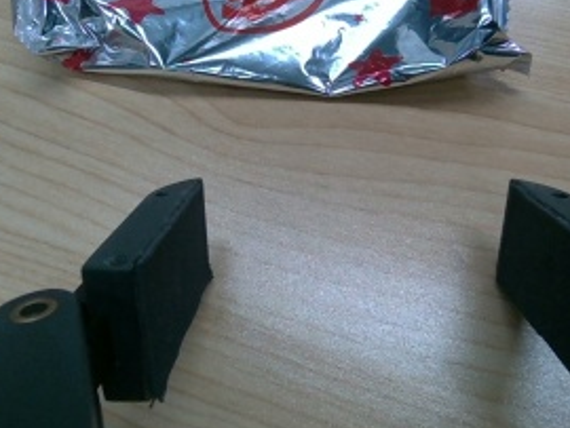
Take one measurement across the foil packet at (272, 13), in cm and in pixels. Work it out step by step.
Actual span ~ 14.2 cm
Edge pixels: (13, 13), (507, 13)
Apparent span = 507 - 13 = 494 px
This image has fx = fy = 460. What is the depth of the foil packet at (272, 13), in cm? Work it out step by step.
Depth = focal length * actual span / apparent span = 460 * 14.2 / 494 = 13.2 cm
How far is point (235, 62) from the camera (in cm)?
13.2
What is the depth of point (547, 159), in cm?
12.0
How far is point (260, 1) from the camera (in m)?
0.142
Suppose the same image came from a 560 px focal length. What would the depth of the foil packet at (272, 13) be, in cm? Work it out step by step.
Depth = focal length * actual span / apparent span = 560 * 14.2 / 494 = 16.1 cm
